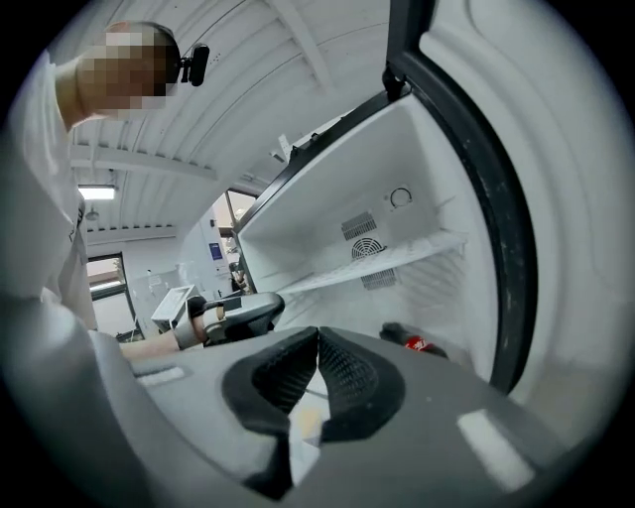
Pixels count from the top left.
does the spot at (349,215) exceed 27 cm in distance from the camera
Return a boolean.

true

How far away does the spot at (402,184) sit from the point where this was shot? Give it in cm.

28.9 cm

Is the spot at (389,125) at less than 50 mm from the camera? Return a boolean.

false

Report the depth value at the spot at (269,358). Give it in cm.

6.1 cm

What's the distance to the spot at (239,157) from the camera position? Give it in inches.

70.3 in

